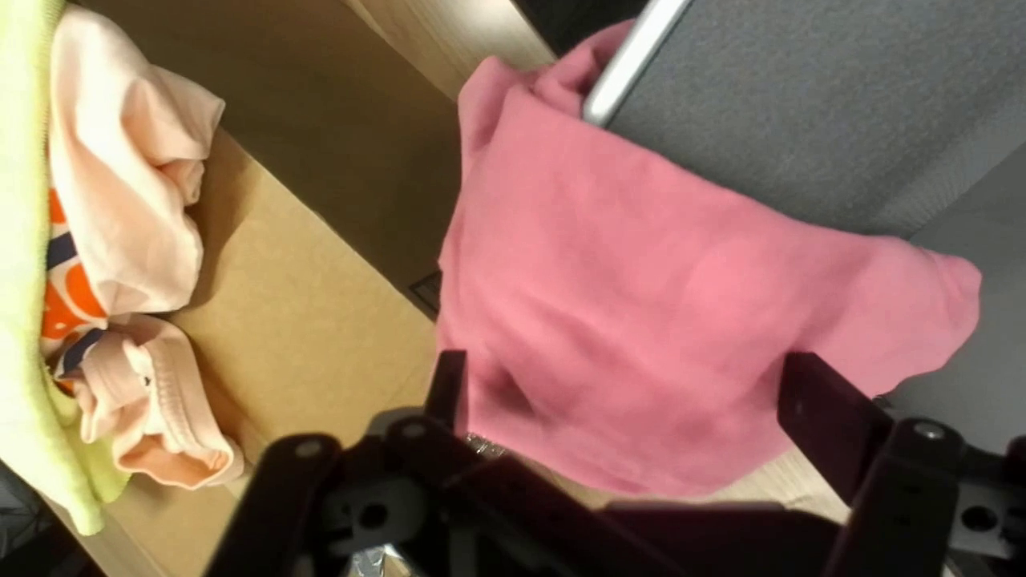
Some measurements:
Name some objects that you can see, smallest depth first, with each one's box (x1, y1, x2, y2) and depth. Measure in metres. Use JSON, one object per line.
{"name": "pink cloth", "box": [438, 25, 980, 495], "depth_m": 0.146}
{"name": "pink cloth", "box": [40, 6, 244, 489], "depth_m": 0.262}
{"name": "cardboard box", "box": [81, 0, 843, 577], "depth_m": 0.293}
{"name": "yellow cloth", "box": [0, 0, 127, 535], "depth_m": 0.342}

